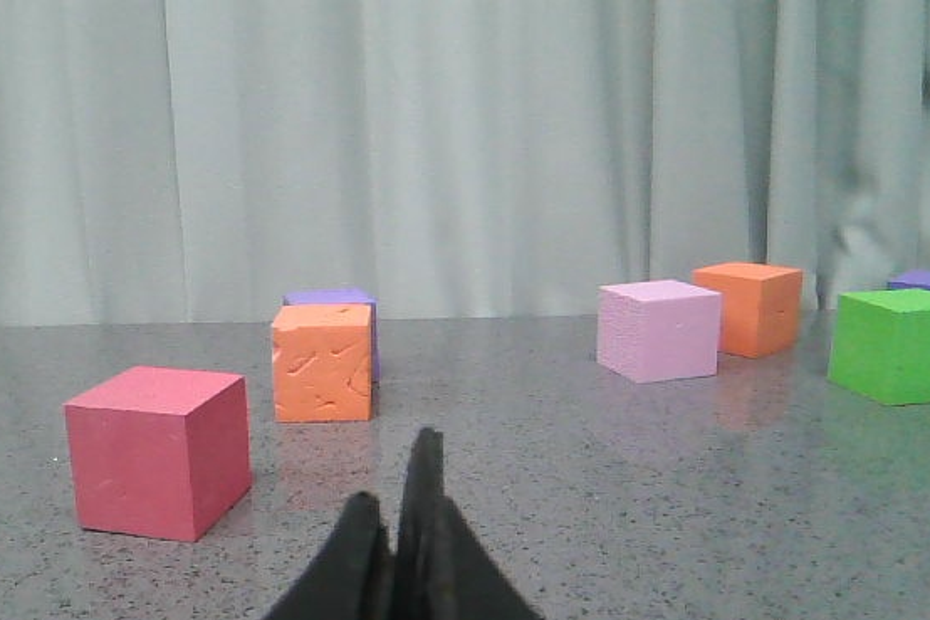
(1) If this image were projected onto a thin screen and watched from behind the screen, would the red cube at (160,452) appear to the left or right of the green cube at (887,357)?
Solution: Right
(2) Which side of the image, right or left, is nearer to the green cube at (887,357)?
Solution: Right
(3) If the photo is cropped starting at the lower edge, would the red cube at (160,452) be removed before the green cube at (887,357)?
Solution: Yes
